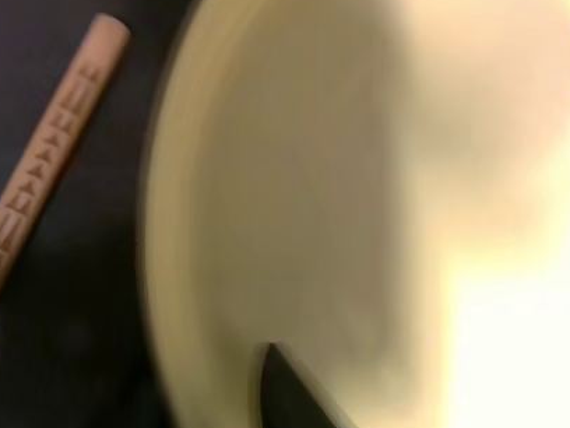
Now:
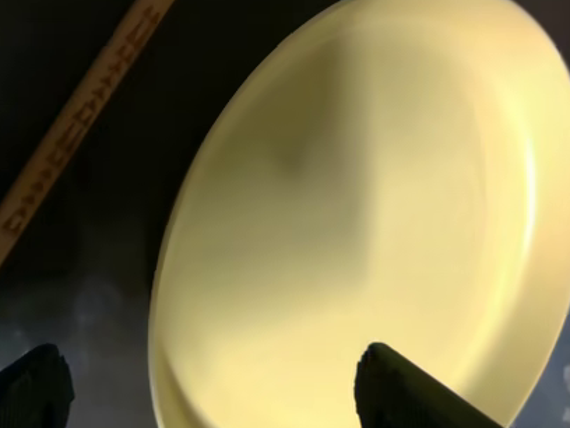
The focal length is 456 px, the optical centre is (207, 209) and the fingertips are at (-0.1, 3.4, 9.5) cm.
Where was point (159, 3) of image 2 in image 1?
[97, 57]
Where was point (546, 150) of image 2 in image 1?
out of view
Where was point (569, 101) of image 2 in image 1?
out of view
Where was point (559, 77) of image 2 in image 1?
out of view
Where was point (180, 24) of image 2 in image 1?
[131, 77]
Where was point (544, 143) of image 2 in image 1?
out of view
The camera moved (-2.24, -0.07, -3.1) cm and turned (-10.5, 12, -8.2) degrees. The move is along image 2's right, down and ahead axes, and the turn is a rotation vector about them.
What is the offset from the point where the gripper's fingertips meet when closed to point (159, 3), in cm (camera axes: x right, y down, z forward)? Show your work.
Match in image 1: (97, 57)
Lens distortion: small
Corrected for the turn = (97, 57) rotated by (10.5, -12, 8.2) degrees = (8, -84)
Shift in x = 8 − 159 = -151 px
Pixels from centre = 8 − 207 = -199 px
Depth = (focal length × move right − pixels from centre × move ahead) ÷ shift = (456 × (-2.24) − (-199) × (-3.1)) ÷ (-151) = (-1021.44 − 616.9) ÷ (-151) = -1638.34 ÷ (-151) = 10.8 cm
Right of the camera = (x − centre x) × depth ÷ focal length = (159 − 207) × 10.8 ÷ 456 = -1.1 cm
Down from the camera = (y − centre y) × depth ÷ focal length = (3 − 209) × 10.8 ÷ 456 = -4.9 cm
Offset = (right, down, depth) − fingertips = (-1.1, -4.9, 10.8) − (-0.1, 3.4, 9.5) = (-1.0, -8.3, 1.3) cm
Between the fingers? no
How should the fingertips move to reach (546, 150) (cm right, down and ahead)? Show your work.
Match in image 1: out of view, so can't triangulate
Estimated depth ≈ 17.3 cm
Right of the camera ≈ 13.1 cm
Down from the camera ≈ -2.3 cm
Offset = (right, down, depth) − fingertips = (13.1, -2.3, 17.3) − (-0.1, 3.4, 9.5) = (13.2, -5.7, 7.8) cm
Between the fingers? no
